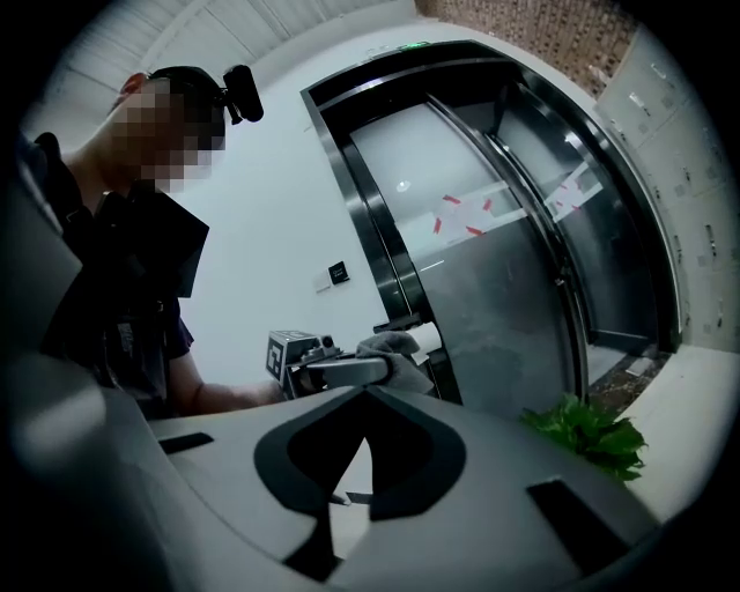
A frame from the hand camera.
> Can you tell how far point x=327, y=271 is from the camera?
80.3 centimeters
> At what distance from the camera does point x=496, y=377 appear?
73.2 centimeters
> Depth check: is the steel-framed dark door located at x=509, y=265 in front of point x=294, y=215 from the camera's point of view? (yes/no)
yes
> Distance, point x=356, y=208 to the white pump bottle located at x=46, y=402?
not visible
